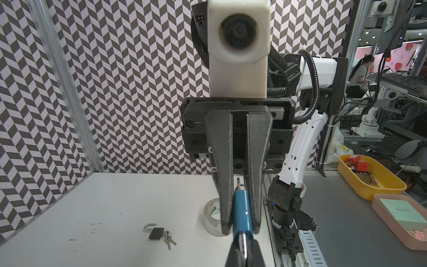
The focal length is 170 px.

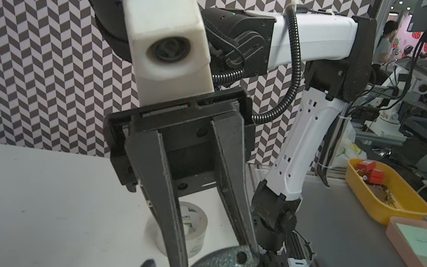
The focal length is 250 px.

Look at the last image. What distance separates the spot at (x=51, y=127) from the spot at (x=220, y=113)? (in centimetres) ~78.6 cm
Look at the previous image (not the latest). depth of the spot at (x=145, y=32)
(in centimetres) Roughly 67.4 cm.
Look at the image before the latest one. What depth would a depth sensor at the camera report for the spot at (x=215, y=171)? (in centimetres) Around 13.1 cm.
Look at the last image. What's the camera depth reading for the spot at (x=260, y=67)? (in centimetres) Maybe 27.6 cm.
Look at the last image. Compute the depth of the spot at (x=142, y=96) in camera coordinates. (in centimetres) Looks like 16.5 cm.
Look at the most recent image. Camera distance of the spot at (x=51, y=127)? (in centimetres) The spot at (x=51, y=127) sits about 78.4 cm away.
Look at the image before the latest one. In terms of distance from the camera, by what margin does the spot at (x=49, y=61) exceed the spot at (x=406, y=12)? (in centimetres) Close to 28.5 cm.
